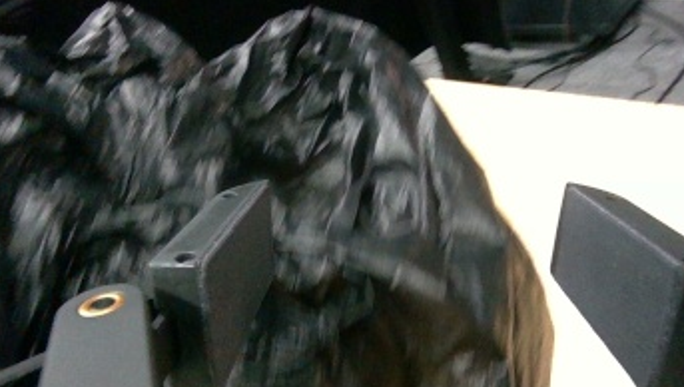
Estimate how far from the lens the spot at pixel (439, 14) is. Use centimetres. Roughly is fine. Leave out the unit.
152

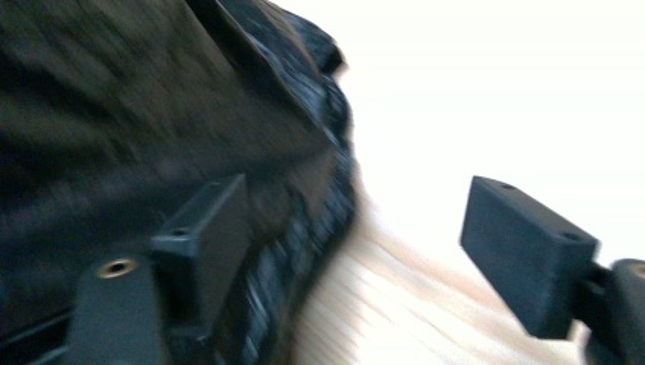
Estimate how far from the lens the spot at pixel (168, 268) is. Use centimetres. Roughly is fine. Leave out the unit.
7

